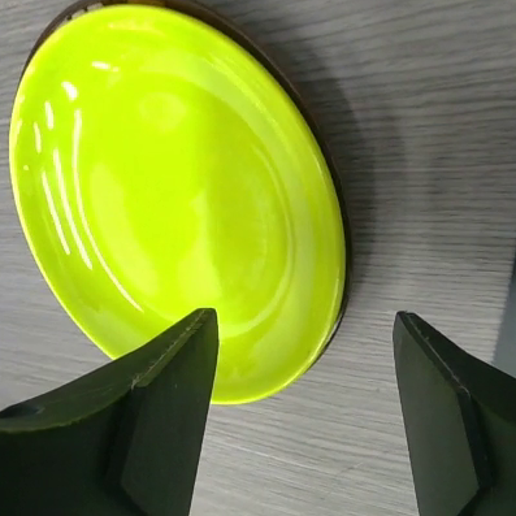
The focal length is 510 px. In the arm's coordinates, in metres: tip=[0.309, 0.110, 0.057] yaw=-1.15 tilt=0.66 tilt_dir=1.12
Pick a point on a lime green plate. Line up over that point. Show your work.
Lime green plate: pixel (174, 207)
Going straight down, the gripper lands at: (329, 294)
Gap right in the picture ≈ -0.073 m
Gap up in the picture ≈ 0.016 m
Picture right, in the arm's axes = (cos(yaw), sin(yaw)) = (cos(-1.15), sin(-1.15)) = (0.408, -0.913)
Picture up, in the arm's axes = (-sin(yaw), cos(yaw)) = (0.913, 0.408)
Move = gap right * picture right + gap up * picture up = -0.073 * (0.408, -0.913) + 0.016 * (0.913, 0.408) = (-0.015, 0.073) m
Goal = tip + move = (0.309, 0.110) + (-0.015, 0.073) = (0.294, 0.183) m
Length of the move = sqrt((-0.015)^2 + 0.073^2) = 0.075 m
Lined up before moving (within 0.02 m)? 0.075 >= 0.02, so no
